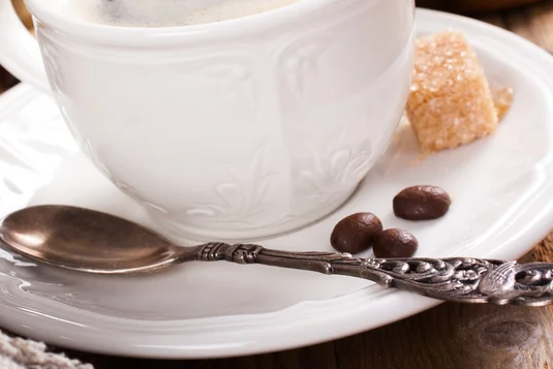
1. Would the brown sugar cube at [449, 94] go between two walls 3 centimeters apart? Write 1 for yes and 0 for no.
1
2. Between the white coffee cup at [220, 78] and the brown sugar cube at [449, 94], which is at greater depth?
the brown sugar cube
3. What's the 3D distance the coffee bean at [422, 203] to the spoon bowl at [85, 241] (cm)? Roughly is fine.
7 centimeters
